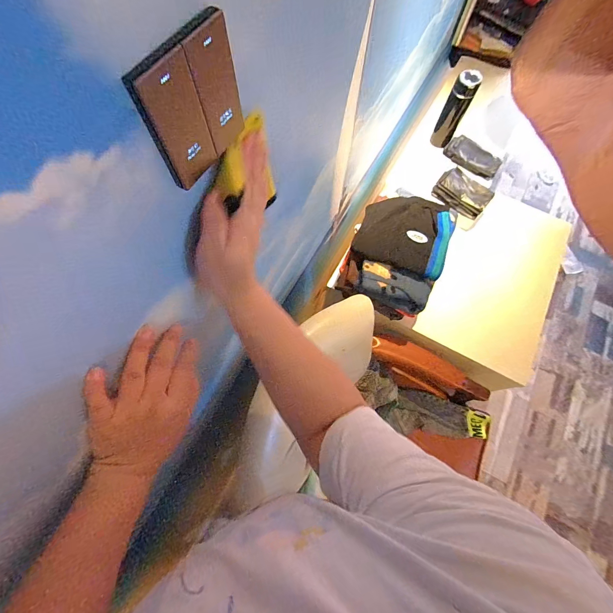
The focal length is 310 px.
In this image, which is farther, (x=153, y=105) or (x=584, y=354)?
(x=584, y=354)

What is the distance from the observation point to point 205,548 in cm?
29.2

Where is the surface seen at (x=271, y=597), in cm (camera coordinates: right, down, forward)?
(-2.5, 21.1, 22.6)

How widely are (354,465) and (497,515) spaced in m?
0.13

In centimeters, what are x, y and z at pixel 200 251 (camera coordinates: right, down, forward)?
(-10.5, -5.5, 30.9)

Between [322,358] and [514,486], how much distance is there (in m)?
1.56

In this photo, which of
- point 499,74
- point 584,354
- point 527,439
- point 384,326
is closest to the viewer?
point 384,326

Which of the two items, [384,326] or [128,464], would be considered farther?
[384,326]

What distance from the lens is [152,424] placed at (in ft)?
1.04

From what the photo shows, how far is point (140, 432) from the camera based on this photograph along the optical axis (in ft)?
1.03

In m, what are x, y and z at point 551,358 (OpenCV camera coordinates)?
(1.250, 0.268, 1.592)

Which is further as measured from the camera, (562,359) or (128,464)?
(562,359)

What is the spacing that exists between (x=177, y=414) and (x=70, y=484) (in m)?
0.11

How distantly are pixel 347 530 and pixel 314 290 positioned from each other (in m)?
0.83

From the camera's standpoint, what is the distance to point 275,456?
0.66 meters

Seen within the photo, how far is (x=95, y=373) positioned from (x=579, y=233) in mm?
2127

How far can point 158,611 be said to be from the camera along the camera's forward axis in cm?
24.5

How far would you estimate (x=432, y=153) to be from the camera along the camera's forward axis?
1.02 m

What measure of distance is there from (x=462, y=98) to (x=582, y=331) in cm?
151.4

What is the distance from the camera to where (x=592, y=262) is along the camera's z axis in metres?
1.64

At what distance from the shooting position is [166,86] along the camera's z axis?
0.640 feet

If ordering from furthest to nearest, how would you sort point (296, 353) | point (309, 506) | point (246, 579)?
point (296, 353) > point (309, 506) > point (246, 579)

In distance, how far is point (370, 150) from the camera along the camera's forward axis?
81.6 centimetres
